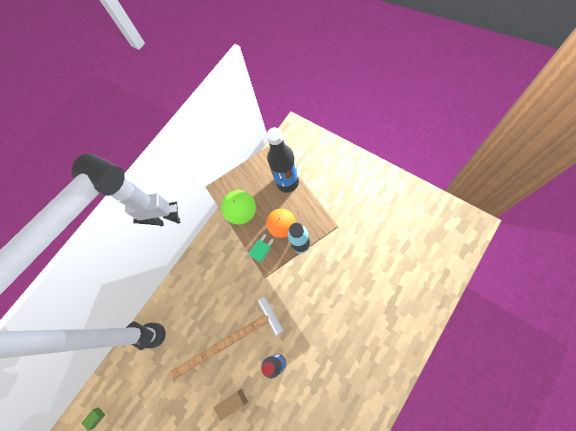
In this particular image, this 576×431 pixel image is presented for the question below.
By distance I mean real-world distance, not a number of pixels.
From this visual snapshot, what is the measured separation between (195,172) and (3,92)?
1890mm

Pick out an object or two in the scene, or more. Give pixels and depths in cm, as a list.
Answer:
- box (230,404): 90.3 cm
- bottle (273,365): 82.6 cm
- plug (260,249): 83.8 cm
- hammer (232,338): 97.9 cm

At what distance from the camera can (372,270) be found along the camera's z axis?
1.020 m

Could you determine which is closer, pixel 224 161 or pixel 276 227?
pixel 276 227

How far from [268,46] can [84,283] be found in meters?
1.713

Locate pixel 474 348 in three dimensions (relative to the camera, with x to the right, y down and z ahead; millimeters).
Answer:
(800, 571, 1479)

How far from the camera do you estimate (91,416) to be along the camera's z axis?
95.4cm

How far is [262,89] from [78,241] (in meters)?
1.415

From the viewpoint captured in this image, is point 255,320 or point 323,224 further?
point 255,320

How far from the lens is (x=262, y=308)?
3.277 feet

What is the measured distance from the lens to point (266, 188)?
904 millimetres

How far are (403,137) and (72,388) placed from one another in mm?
1837

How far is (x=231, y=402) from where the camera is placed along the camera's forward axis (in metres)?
0.904

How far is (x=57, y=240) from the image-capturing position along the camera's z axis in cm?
186.7

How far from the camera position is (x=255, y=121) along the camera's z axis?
4.657 feet

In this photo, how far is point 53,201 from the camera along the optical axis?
0.541 metres

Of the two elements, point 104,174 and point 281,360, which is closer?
point 104,174

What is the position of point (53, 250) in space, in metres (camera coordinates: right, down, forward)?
(-1.232, 0.183, 1.852)
